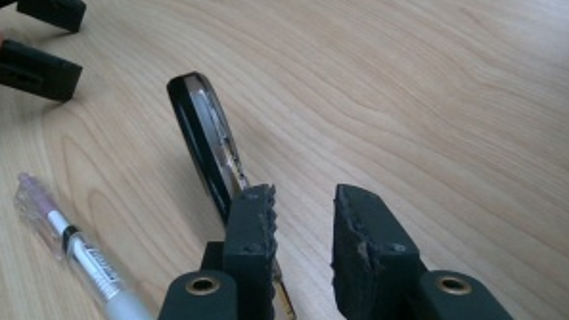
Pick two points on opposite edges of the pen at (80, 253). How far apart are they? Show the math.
Physical span ~ 1.1 cm
Opposite edges: (70, 263), (93, 243)
Span in the image = sqrt((93 - 70)**2 + (263 - 243)**2) = 30 px
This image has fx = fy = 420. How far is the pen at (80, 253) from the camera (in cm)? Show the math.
Depth = focal length * physical span / span in the image = 420 * 1.1 / 30 = 15.4 cm
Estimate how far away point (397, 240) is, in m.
0.077
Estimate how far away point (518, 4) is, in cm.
23.3
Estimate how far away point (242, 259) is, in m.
0.075
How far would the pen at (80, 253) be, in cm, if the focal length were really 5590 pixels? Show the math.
Depth = focal length * physical span / span in the image = 5590 * 1.1 / 30 = 205.0 cm
